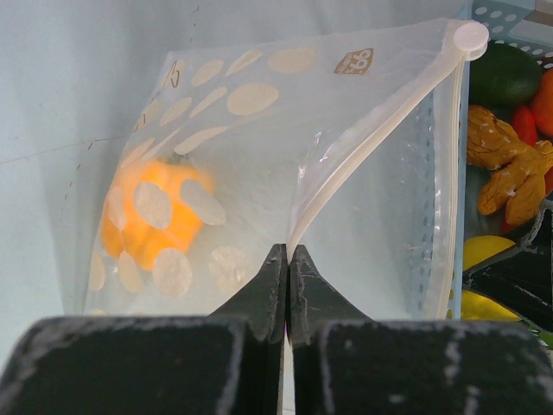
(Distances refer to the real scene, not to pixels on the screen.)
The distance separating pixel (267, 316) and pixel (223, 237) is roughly 0.23 m.
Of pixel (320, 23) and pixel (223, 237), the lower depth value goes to pixel (223, 237).
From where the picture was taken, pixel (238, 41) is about 0.34 m away.
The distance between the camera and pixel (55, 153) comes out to 0.31 m.
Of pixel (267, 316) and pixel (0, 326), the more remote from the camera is pixel (0, 326).
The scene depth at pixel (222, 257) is 0.31 m.
